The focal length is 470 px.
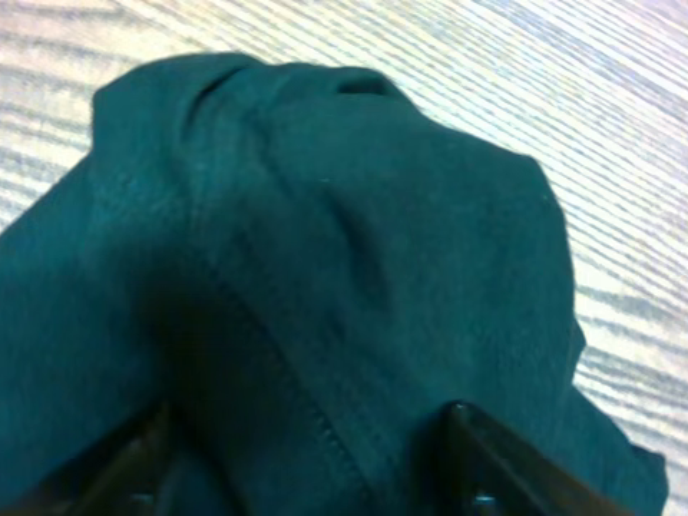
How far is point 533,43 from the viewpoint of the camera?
202 millimetres

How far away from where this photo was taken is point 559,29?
0.206 meters

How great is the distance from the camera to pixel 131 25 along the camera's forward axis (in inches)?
6.44

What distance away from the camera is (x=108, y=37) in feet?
0.528

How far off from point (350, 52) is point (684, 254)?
0.523 ft

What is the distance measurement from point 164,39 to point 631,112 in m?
0.195

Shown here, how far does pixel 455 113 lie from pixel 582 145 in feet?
0.186

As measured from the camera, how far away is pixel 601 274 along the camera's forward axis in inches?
7.47

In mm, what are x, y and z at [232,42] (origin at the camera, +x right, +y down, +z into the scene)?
(-42, -81, 172)

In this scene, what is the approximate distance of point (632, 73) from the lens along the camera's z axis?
0.211 meters

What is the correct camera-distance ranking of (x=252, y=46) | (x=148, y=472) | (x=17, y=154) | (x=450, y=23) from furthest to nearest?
(x=450, y=23)
(x=252, y=46)
(x=17, y=154)
(x=148, y=472)

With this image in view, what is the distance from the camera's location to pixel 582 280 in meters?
0.188

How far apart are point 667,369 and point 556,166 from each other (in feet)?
0.294

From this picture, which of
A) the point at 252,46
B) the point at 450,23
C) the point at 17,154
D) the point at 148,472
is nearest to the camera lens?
the point at 148,472

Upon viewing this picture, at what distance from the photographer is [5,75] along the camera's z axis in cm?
15.0

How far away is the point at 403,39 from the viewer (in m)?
0.188

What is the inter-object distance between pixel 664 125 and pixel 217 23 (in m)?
0.193

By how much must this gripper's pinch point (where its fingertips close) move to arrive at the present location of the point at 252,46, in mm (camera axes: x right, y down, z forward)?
(-27, -115, 79)

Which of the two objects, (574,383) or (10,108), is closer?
(10,108)

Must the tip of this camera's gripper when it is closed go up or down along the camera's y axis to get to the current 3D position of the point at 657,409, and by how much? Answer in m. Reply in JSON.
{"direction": "down", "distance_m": 0.023}

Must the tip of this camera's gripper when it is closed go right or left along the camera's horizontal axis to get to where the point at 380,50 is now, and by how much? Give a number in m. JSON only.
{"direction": "right", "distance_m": 0.021}

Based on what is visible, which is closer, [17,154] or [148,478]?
[148,478]

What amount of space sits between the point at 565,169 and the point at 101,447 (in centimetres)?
19.0

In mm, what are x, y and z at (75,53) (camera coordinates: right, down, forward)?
(-96, -73, 157)

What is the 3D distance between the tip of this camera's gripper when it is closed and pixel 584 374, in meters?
0.130

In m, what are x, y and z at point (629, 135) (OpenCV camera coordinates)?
(0.121, -0.052, 0.205)

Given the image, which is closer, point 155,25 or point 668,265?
point 155,25
